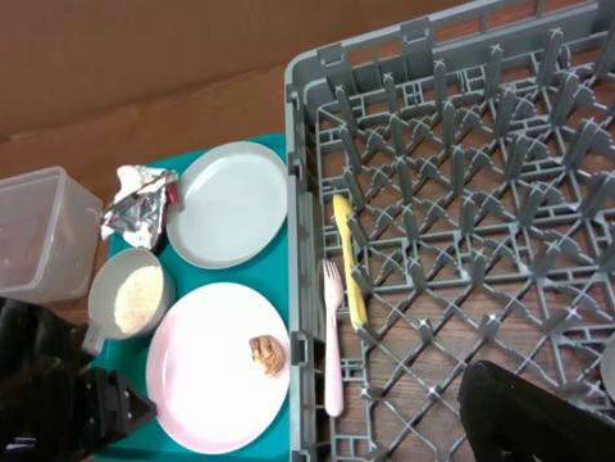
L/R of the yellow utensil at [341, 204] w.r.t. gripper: right
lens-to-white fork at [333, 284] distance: 441 mm
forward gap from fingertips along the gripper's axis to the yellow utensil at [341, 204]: 366 mm
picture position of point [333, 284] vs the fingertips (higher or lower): higher
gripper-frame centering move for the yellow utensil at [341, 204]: right by 83 mm, down by 99 mm
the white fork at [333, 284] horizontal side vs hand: right
